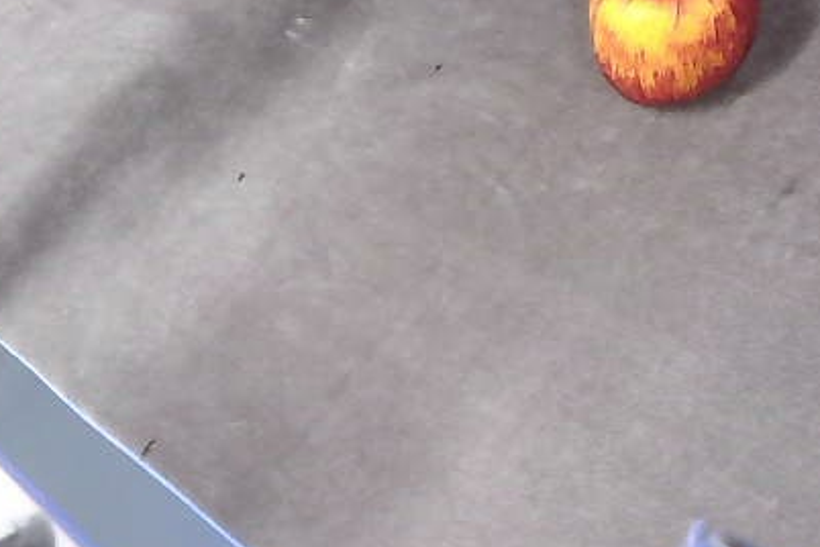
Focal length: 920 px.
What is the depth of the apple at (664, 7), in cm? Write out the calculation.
Real size ~ 6.7 cm
Edge pixels: (590, 7), (759, 7)
Apparent size = 759 - 590 = 169 px
Distance = focal length * real size / apparent size = 920 * 6.7 / 169 = 36.5 cm
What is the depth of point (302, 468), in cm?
41.6
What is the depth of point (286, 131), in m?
0.506
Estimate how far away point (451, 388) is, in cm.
40.4
